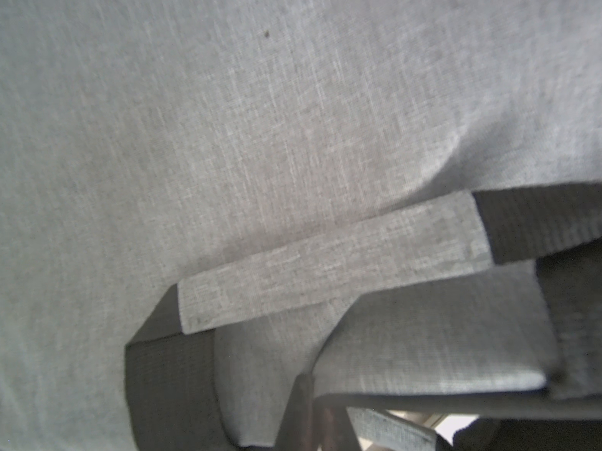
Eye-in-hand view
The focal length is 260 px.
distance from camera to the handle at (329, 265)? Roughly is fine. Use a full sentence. From the viewpoint of this photo, the handle at (329, 265) is 8 centimeters away.
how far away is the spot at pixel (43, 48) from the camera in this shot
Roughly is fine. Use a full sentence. The depth at the spot at pixel (43, 48) is 10 centimeters.
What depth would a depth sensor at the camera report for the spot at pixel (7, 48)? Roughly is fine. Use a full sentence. In camera coordinates, the spot at pixel (7, 48) has a depth of 10 centimeters.
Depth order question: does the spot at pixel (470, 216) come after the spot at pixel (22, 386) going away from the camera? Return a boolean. False
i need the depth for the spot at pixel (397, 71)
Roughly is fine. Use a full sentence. The distance from the camera to the spot at pixel (397, 71) comes out to 8 centimeters.
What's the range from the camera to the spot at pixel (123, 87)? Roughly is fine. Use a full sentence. The camera sees the spot at pixel (123, 87) at a depth of 10 centimeters.
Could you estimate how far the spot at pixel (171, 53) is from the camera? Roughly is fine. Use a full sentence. Along the camera's viewing axis, the spot at pixel (171, 53) is 9 centimeters out.
